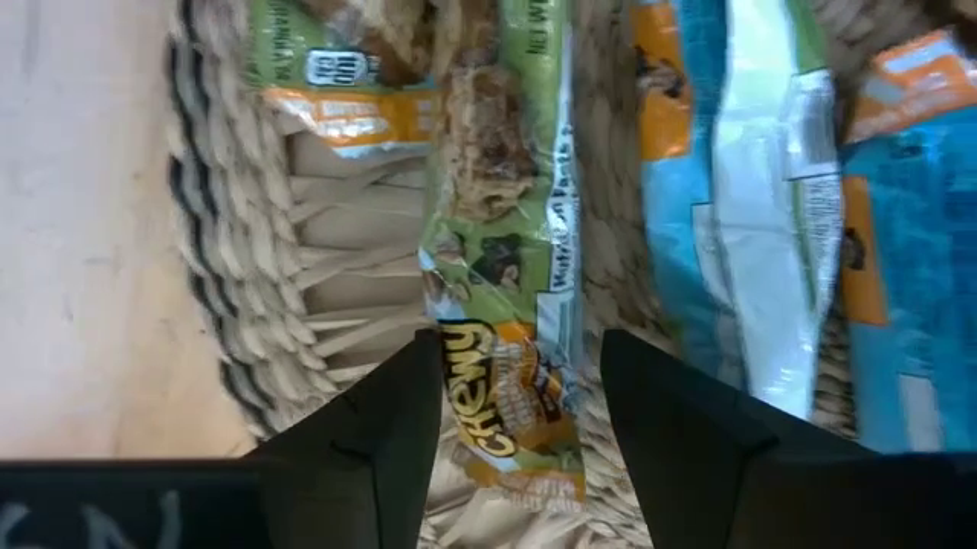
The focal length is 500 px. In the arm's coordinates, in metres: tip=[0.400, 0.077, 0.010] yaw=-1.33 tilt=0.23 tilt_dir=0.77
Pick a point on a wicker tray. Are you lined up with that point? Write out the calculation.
Wicker tray: at (252, 290)
Where the gripper would land: (532, 355)
Offset right in the picture ≈ -0.070 m
Offset up in the picture ≈ 0.011 m
Picture right, in the arm's axes = (cos(yaw), sin(yaw)) = (cos(-1.33), sin(-1.33)) = (0.238, -0.971)
Picture up, in the arm's axes = (-sin(yaw), cos(yaw)) = (0.971, 0.238)
Move = offset right * picture right + offset up * picture up = -0.070 * (0.238, -0.971) + 0.011 * (0.971, 0.238) = (-0.006, 0.071) m
Target = tip + move = (0.400, 0.077) + (-0.006, 0.071) = (0.394, 0.148) m
Distance to move = sqrt((-0.006)^2 + 0.071^2) = 0.071 m
Lined up (within 0.02 m)? 0.071 >= 0.02, so no
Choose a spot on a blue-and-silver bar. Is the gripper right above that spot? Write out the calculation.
Blue-and-silver bar: at (762, 199)
Where the gripper would land: (532, 355)
Offset right in the picture ≈ 0.043 m
Offset up in the picture ≈ 0.035 m
Picture right, in the arm's axes = (cos(yaw), sin(yaw)) = (cos(-1.33), sin(-1.33)) = (0.238, -0.971)
Picture up, in the arm's axes = (-sin(yaw), cos(yaw)) = (0.971, 0.238)
Move = offset right * picture right + offset up * picture up = 0.043 * (0.238, -0.971) + 0.035 * (0.971, 0.238) = (0.044, -0.033) m
Target = tip + move = (0.400, 0.077) + (0.044, -0.033) = (0.444, 0.044) m
Distance to move = sqrt(0.044^2 + (-0.033)^2) = 0.055 m
Lined up (within 0.02 m)? 0.055 >= 0.02, so no
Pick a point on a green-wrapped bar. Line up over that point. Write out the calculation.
Green-wrapped bar: at (506, 290)
Where the gripper would land: (532, 355)
Offset right in the picture ≈ -0.005 m
Offset up in the picture ≈ 0.017 m
Picture right, in the arm's axes = (cos(yaw), sin(yaw)) = (cos(-1.33), sin(-1.33)) = (0.238, -0.971)
Picture up, in the arm's axes = (-sin(yaw), cos(yaw)) = (0.971, 0.238)
Move = offset right * picture right + offset up * picture up = -0.005 * (0.238, -0.971) + 0.017 * (0.971, 0.238) = (0.015, 0.009) m
Target = tip + move = (0.400, 0.077) + (0.015, 0.009) = (0.415, 0.086) m
Distance to move = sqrt(0.015^2 + 0.009^2) = 0.017 m
Already lined up (within 0.02 m)? 0.017 < 0.02, so yes
